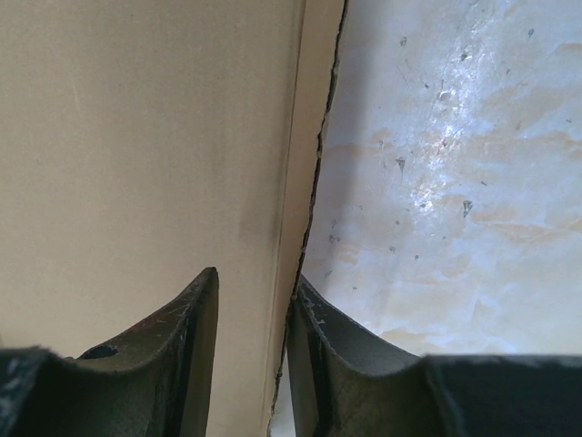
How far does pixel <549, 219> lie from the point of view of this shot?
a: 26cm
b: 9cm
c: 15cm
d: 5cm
c
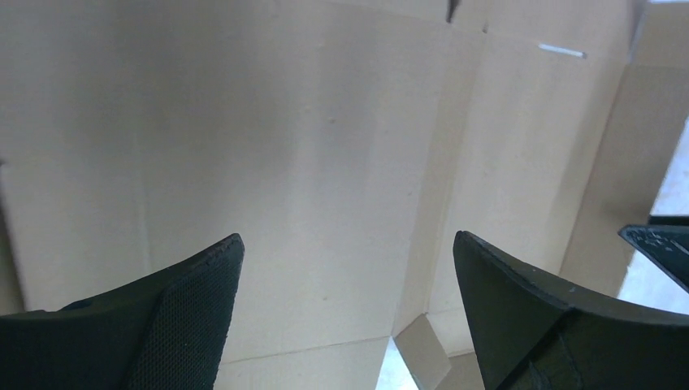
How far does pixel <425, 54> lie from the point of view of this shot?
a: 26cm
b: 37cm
a
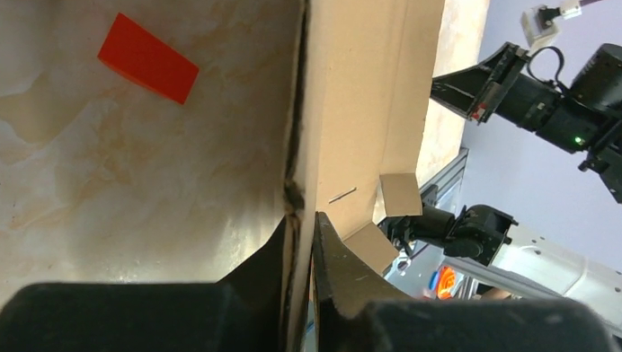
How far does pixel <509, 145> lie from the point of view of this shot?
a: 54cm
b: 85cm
b
